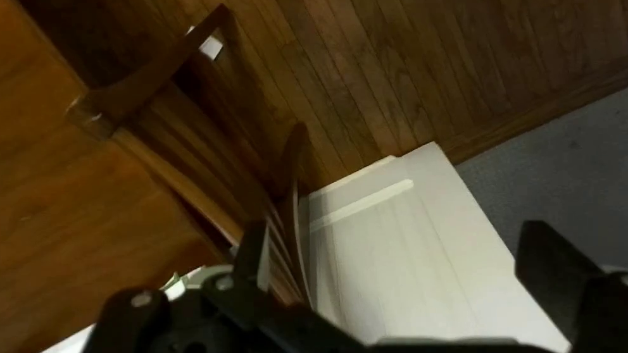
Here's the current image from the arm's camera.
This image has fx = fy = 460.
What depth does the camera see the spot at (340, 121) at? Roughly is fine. 1.4 metres
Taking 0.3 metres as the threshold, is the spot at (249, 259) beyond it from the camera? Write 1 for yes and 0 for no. 0
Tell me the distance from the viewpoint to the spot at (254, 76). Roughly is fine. 1.3 metres
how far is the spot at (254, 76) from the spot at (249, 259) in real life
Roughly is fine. 1.2 metres
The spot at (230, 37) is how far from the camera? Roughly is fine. 1.2 metres
